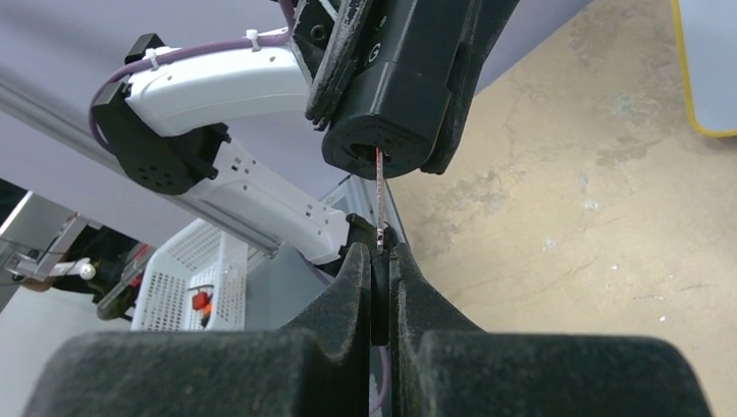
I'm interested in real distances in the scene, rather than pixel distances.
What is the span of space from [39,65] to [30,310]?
249.8 centimetres

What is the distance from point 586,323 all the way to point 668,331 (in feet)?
0.251

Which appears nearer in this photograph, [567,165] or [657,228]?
[657,228]

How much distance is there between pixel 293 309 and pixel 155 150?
47.9 cm

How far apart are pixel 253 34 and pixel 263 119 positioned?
454 mm

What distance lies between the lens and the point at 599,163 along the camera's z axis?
0.546m

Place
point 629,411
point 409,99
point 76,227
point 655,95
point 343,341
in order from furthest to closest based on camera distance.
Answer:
point 76,227 → point 655,95 → point 409,99 → point 343,341 → point 629,411

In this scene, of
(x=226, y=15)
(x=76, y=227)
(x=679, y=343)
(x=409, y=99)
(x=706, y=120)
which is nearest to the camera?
(x=409, y=99)

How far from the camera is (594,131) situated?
57.4 cm

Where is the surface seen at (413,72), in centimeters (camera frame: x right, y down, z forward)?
(1.2, -3.5, 11.3)

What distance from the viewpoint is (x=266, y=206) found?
49.7 cm

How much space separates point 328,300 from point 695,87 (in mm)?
514

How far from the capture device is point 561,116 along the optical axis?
24.52 inches

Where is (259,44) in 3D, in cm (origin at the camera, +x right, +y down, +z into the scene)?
(-8.3, -12.6, 34.0)

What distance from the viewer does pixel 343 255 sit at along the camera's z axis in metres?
0.563

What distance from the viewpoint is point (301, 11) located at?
18.0 centimetres

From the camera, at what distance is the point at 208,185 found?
455 mm

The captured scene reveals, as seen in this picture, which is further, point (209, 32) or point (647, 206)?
point (209, 32)

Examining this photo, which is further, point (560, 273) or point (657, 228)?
point (560, 273)

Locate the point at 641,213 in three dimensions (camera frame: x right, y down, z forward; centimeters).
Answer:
(30.6, 0.6, 48.0)

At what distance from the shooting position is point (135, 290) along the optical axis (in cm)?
165.2

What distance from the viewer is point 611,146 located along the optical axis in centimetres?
54.6

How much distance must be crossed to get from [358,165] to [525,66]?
2.231 feet
